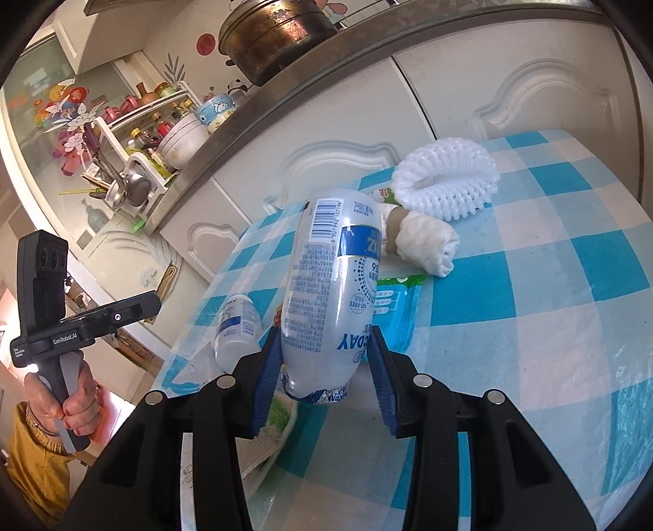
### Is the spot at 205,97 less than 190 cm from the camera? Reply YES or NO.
YES.

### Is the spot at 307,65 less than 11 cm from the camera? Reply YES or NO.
NO.

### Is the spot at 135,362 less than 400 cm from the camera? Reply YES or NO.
YES.

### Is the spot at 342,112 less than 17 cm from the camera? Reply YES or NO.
NO.

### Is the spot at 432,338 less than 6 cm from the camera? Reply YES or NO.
NO.

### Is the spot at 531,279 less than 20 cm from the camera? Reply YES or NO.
YES.

